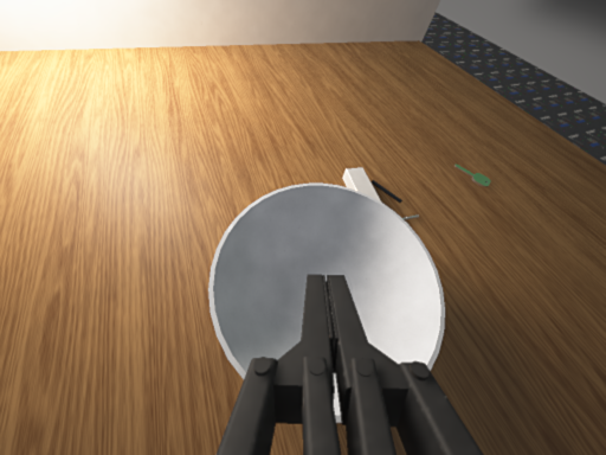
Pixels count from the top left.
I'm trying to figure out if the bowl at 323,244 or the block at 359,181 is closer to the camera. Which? The bowl.
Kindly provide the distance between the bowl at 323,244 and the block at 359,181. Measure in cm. 10.2 cm.
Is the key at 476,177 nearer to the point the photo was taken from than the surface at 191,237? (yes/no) No.
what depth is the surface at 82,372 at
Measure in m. 0.162 m.
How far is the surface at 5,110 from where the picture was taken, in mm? 297 mm.
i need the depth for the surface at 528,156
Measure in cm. 38.2 cm.
